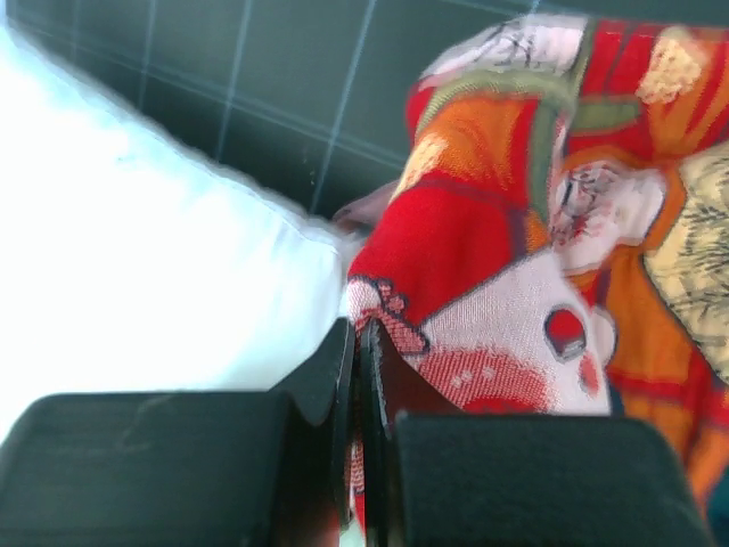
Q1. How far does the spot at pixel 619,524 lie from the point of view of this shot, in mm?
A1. Maybe 29 millimetres.

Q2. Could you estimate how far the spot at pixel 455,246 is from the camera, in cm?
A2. I'd say 15.7 centimetres.

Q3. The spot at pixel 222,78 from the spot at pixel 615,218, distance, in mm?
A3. Close to 309 millimetres.

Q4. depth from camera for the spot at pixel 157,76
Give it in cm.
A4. Roughly 39.4 centimetres from the viewpoint.

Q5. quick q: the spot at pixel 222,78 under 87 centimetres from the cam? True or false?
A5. True

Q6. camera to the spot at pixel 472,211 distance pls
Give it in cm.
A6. It's 16.5 centimetres away.

